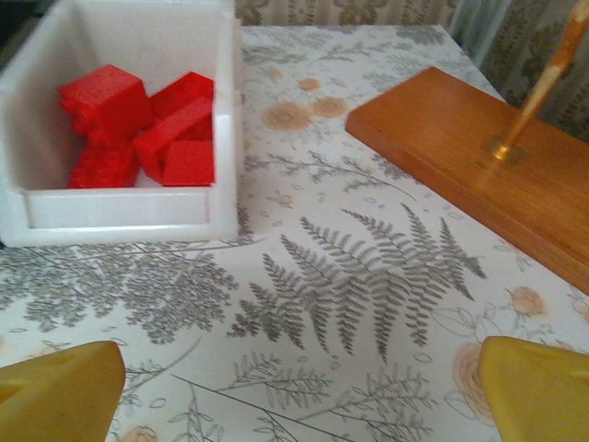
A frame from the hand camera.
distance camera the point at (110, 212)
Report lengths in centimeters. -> 18.4
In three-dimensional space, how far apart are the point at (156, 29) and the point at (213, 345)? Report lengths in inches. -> 9.1
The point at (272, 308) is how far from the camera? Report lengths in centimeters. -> 20.0
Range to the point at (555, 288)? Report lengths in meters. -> 0.217
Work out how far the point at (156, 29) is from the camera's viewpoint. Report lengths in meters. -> 0.265
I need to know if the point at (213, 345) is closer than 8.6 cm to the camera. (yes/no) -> No
